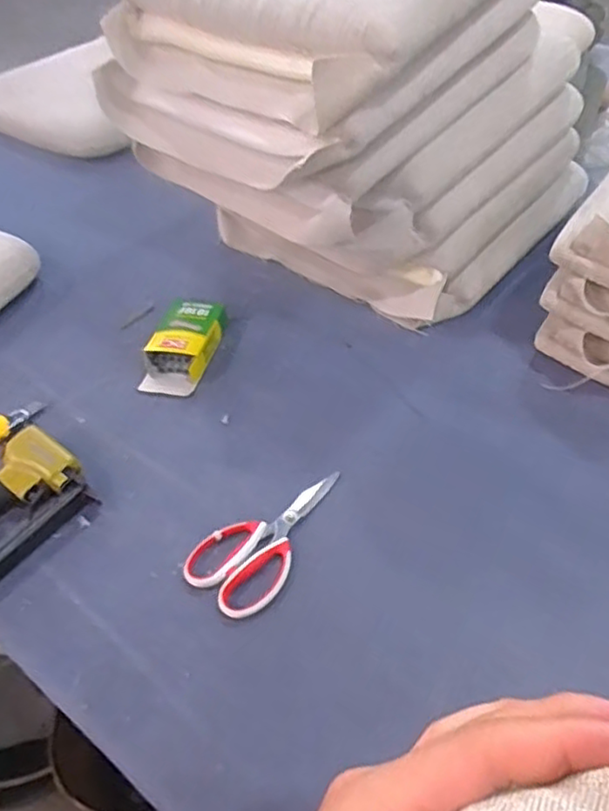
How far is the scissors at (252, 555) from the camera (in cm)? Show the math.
Edges: (185, 559), (335, 484)
Physical size parallel to the image plane ≈ 17.4 cm
Size in the image = √((335 − 185)² + (559 − 484)²) = 168 px
Focal length ≈ 670 px
Depth = focal length × physical size ÷ size in the image = 670 × 17.4 ÷ 168 = 69.4 cm
